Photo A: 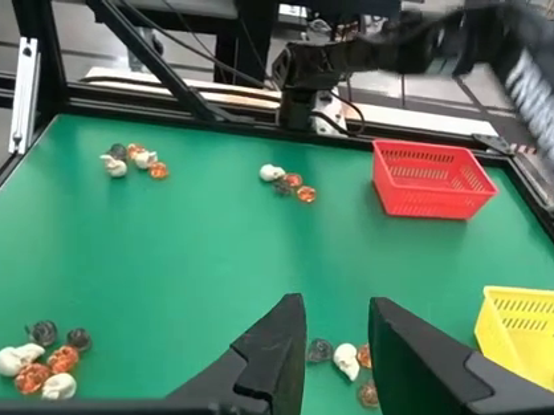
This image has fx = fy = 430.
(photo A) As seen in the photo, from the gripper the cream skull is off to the left.
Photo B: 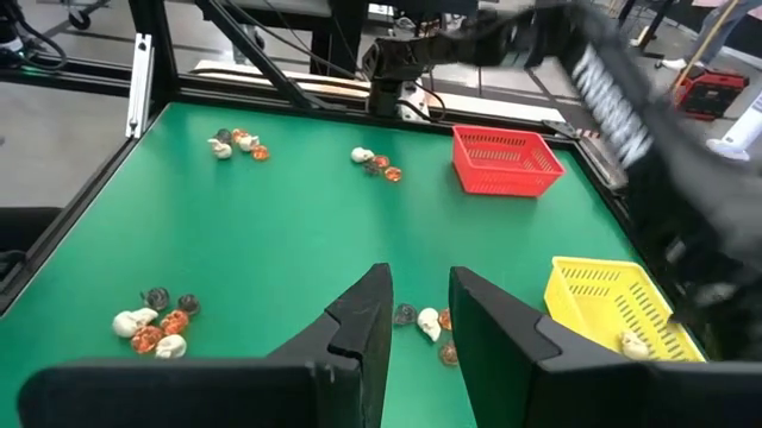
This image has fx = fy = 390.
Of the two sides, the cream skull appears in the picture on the left.
